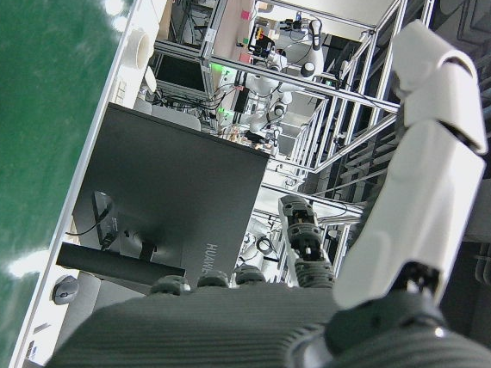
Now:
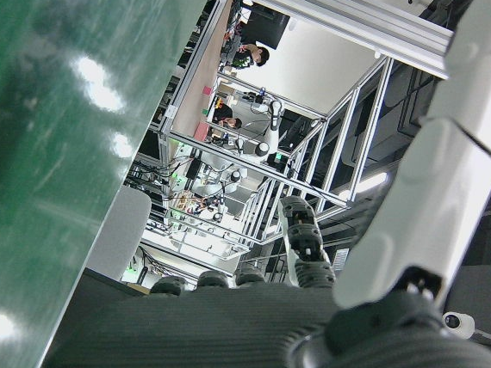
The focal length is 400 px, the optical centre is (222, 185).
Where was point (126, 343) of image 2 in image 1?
on the gripper
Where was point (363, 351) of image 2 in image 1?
on the gripper
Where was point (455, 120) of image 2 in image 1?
moved
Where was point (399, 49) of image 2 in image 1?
out of view
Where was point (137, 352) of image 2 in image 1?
on the gripper
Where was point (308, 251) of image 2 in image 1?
on the gripper
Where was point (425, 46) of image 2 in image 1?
out of view
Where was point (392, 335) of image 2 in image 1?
on the gripper
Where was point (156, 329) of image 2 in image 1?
on the gripper
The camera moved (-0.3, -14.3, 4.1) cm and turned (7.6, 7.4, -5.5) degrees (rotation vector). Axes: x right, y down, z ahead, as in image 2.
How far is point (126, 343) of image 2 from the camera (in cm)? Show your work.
Match in image 1: it moves with the camera, so can't triangulate
Depth ≈ 9.5 cm
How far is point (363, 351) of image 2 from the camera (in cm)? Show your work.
Match in image 1: it moves with the camera, so can't triangulate
Depth ≈ 7.8 cm
